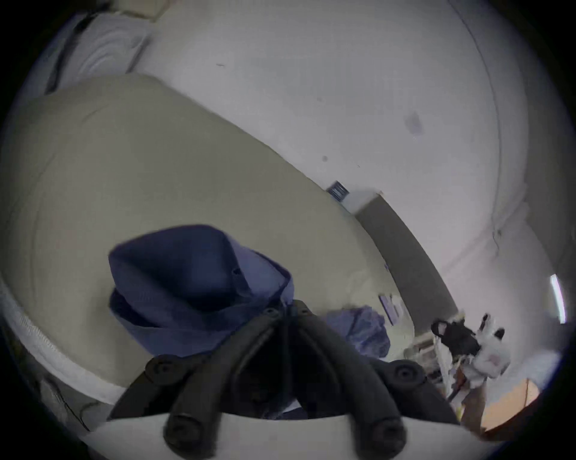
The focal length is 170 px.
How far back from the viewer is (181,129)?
425 mm

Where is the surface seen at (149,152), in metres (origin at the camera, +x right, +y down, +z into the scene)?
(-0.322, -0.182, 0.280)

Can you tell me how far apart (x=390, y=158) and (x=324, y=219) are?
3.142ft

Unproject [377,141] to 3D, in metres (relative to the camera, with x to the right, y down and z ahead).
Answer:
(0.683, -0.687, 1.082)

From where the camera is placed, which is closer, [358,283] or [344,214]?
[358,283]

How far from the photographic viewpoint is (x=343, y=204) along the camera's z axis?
1.47 m

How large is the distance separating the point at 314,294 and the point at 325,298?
0.04 metres

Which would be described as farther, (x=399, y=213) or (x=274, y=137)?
(x=399, y=213)

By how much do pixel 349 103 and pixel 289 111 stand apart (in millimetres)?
416

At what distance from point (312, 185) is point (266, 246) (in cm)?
82.7

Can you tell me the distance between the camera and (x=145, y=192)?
9.19 inches

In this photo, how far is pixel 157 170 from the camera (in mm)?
276

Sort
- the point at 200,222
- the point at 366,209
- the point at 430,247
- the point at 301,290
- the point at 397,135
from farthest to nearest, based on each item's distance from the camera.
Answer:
the point at 430,247 → the point at 366,209 → the point at 397,135 → the point at 301,290 → the point at 200,222

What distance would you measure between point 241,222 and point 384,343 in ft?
1.62

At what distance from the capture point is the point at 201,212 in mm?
309

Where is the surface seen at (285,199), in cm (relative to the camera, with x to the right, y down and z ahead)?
(-1.0, -11.9, 63.6)

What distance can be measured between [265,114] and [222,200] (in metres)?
0.86

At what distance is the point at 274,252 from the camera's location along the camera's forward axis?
0.39 meters

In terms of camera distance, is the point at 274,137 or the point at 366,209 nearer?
the point at 274,137

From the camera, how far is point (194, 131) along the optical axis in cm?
48.7

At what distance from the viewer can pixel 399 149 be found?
3.673 feet

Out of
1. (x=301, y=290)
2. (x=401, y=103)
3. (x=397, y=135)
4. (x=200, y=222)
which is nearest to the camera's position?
(x=200, y=222)

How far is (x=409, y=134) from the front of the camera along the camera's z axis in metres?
1.02
